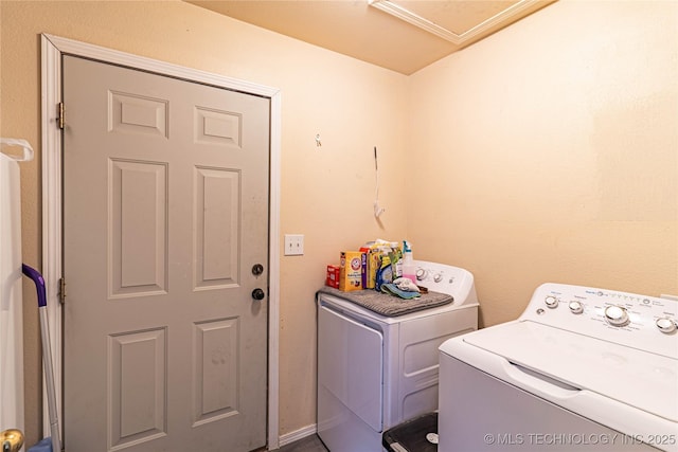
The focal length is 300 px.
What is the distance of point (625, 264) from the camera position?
4.05 ft

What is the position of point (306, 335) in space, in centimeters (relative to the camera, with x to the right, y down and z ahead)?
(-20, 66, 185)

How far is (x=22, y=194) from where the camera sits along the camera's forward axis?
3.94 feet

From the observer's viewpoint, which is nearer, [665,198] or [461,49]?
[665,198]

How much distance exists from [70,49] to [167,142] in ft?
1.58

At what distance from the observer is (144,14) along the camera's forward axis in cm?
141

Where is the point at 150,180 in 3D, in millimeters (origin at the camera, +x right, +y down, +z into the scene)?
(-880, -213, 1428)

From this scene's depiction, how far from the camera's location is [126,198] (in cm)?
138

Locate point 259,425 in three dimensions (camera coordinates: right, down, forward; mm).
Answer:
(-444, 1106, 1694)

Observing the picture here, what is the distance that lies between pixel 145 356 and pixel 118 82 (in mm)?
1253

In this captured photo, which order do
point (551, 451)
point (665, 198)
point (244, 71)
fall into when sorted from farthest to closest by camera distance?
1. point (244, 71)
2. point (665, 198)
3. point (551, 451)

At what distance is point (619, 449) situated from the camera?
2.14ft

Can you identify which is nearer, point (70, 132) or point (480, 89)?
point (70, 132)

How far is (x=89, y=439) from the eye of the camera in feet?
4.35

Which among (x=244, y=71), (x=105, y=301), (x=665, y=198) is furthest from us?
(x=244, y=71)

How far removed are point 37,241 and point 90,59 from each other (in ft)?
2.60

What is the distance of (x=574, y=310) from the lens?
45.6 inches

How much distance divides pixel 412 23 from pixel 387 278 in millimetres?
1384

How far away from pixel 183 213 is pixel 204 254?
0.23m

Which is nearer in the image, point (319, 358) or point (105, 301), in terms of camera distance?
point (105, 301)

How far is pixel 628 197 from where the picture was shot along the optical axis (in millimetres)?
1227

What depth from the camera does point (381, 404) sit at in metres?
1.33

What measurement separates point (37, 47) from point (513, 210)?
225 cm
